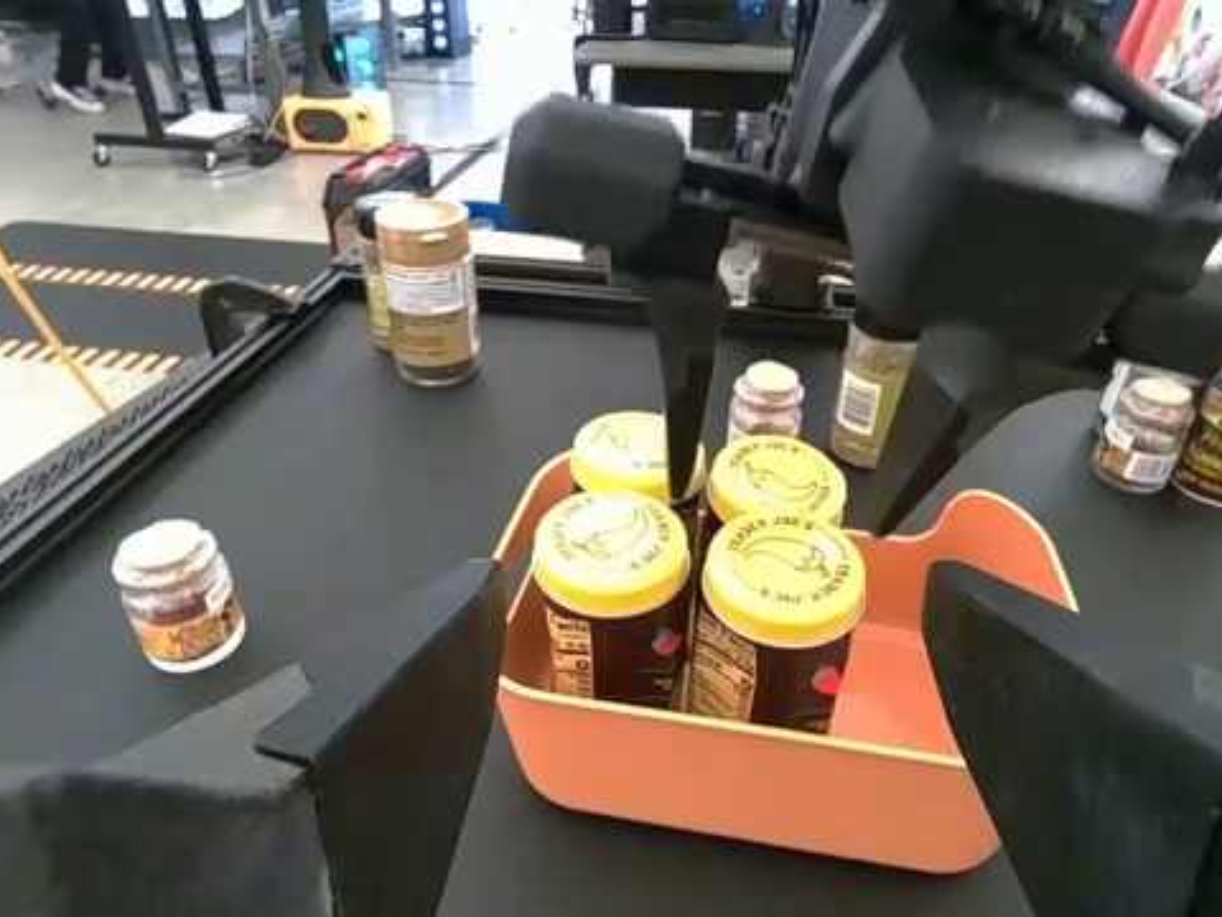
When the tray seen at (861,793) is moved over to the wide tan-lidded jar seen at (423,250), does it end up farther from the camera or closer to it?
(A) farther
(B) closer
A

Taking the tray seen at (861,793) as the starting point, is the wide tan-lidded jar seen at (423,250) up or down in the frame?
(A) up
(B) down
A

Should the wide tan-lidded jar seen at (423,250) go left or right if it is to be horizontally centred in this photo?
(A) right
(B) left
A

